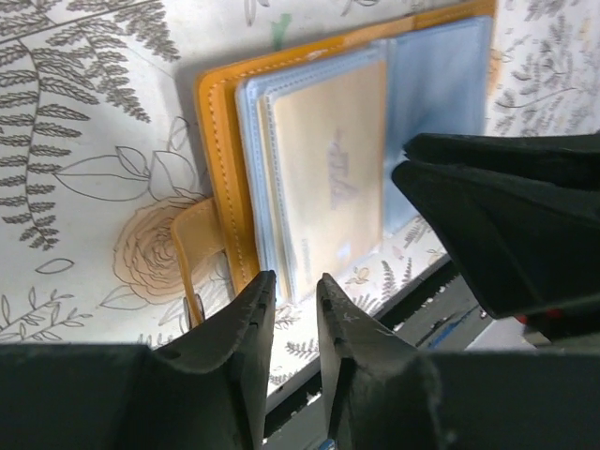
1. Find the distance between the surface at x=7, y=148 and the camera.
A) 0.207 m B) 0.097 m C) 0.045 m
B
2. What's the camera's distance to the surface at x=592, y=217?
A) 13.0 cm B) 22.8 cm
A
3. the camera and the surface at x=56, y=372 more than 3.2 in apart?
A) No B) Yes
A
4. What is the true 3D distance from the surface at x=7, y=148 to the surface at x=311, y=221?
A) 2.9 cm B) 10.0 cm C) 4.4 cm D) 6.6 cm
B
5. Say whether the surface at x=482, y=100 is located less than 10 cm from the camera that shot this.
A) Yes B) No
B
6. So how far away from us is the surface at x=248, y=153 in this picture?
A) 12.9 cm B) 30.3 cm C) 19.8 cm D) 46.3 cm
A
